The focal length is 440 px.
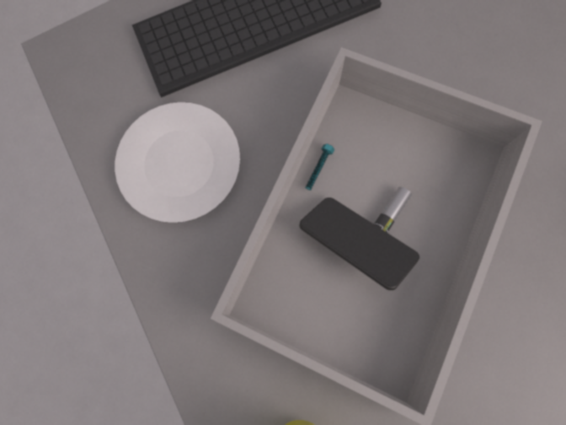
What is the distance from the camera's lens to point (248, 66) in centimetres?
65.5

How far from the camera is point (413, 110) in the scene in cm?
62.4

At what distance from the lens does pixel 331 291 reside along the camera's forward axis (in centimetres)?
57.3

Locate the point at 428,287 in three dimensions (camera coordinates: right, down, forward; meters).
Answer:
(0.186, 0.097, 0.573)

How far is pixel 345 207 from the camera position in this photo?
1.905ft

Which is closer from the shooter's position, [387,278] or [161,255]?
[387,278]

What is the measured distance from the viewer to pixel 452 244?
0.586 metres

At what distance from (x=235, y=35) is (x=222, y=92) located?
0.284ft

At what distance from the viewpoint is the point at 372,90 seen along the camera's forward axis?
2.036ft

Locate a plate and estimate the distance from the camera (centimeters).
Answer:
(177, 162), 61.7 centimeters

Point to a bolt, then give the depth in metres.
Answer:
[319,165], 0.602 metres

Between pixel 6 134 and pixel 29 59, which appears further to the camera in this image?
pixel 6 134

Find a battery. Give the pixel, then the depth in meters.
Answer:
[393,208], 0.576 meters

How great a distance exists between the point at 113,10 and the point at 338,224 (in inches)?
19.45

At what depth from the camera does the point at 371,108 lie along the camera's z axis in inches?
24.91

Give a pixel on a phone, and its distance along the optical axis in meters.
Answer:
(360,243), 0.545 meters

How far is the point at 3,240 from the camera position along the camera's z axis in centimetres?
154.4

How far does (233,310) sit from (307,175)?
0.208m

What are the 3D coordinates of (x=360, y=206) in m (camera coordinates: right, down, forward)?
(0.104, -0.009, 0.599)

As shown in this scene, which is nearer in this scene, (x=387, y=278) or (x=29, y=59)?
(x=387, y=278)

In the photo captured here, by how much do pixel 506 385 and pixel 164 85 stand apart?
1.975 ft
